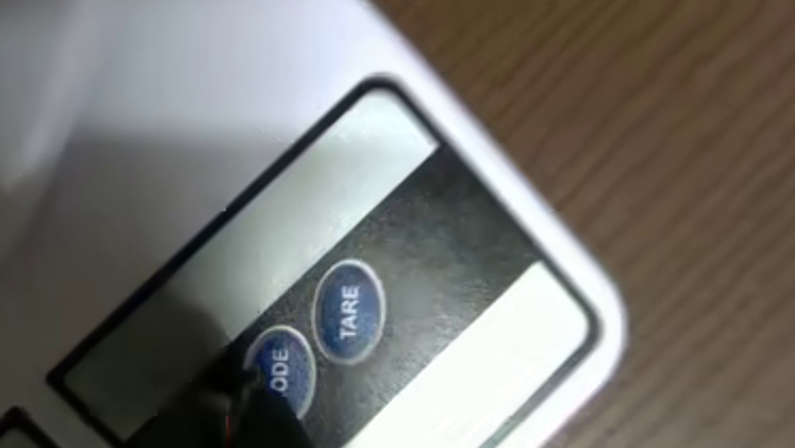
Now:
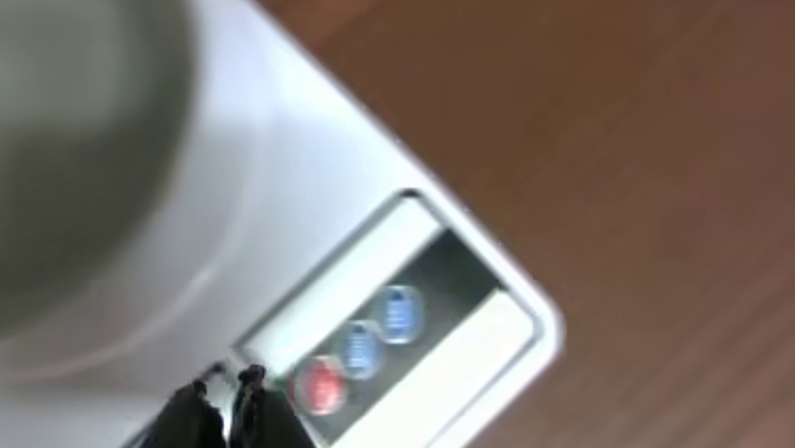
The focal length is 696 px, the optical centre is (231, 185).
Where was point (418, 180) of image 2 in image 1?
[397, 59]
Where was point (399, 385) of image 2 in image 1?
[353, 429]
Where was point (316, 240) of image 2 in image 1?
[208, 169]
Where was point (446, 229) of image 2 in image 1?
[443, 147]
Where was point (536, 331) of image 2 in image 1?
[593, 329]
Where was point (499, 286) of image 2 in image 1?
[534, 255]
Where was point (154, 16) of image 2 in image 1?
out of view
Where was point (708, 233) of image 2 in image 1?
out of view
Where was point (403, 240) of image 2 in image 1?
[371, 170]
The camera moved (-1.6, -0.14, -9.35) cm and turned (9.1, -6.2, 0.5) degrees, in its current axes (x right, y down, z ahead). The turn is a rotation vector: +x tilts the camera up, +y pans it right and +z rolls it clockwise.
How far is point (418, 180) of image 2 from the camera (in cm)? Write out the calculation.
Match in image 1: (397, 59)
Lens distortion: small
Without the rotation = (397, 59) rotated by (-9.1, 6.2, -0.5) degrees = (475, 167)
Shift in x = 475 - 418 = 57 px
Pixels from centre = 475 - 231 = 244 px
Depth = (focal length · move right - pixels from centre · move ahead) / shift = (696 · (-1.6) - 244 · (-9.35)) / 57 = (-1113.6 - (-2281.4)) / 57 = 1167.8 / 57 = 20.5 cm
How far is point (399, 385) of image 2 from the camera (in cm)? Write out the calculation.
Match in image 1: (353, 429)
Lens distortion: small
Without the rotation = (353, 429) rotated by (-9.1, 6.2, -0.5) degrees = (448, 569)
Shift in y = 569 - 385 = 184 px
Pixels from centre = 569 - 185 = 384 px
Depth = (focal length · move down - pixels from centre · move ahead) / shift = (696 · (-0.14) - 384 · (-9.35)) / 184 = (-97.44 - (-3590.4)) / 184 = 3492.96 / 184 = 19.0 cm
